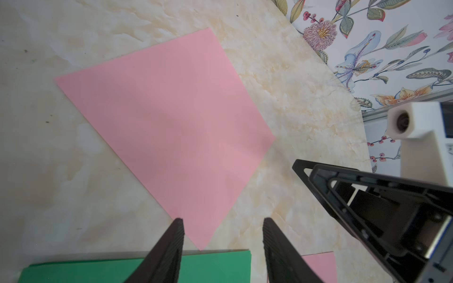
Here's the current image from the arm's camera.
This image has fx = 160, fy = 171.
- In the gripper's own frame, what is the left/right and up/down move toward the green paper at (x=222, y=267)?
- 2 mm to the left; 102 mm down
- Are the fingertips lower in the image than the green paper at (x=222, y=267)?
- no
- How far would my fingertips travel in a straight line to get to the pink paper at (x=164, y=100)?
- 131 mm
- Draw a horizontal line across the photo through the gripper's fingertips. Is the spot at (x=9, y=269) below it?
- yes
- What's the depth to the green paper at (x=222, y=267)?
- 167 mm
